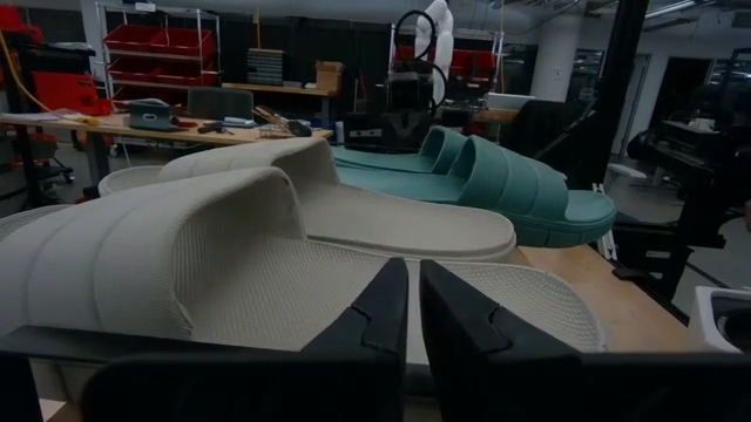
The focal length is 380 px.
Does the ray from the fingers go within 2 centimetres of the grey slide located at (x=358, y=218)?
[1] Yes
[2] No
[2] No
After a 7 centimetres push forward along its pointing axis, is the end effector still shy of the grey slide located at (x=358, y=218)?
[1] No
[2] Yes
[2] Yes
